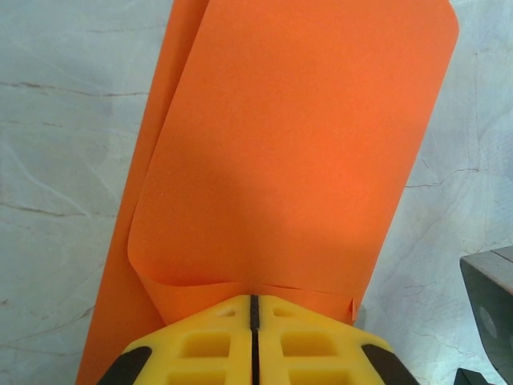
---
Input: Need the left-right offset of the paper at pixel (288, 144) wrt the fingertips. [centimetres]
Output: 1.0 cm to the right
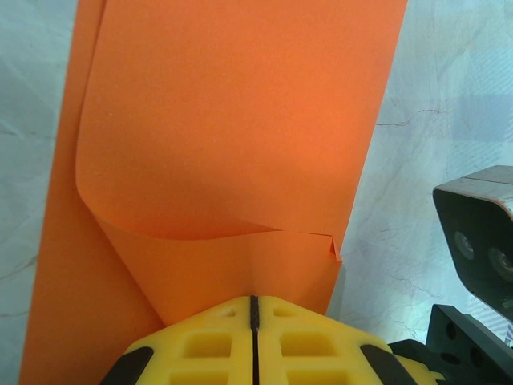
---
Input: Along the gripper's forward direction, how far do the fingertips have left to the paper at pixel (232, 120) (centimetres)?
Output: 1.1 cm
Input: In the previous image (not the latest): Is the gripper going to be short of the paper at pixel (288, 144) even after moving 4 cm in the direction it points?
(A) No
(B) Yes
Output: A
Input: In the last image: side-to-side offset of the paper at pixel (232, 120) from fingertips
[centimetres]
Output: 0.6 cm to the left
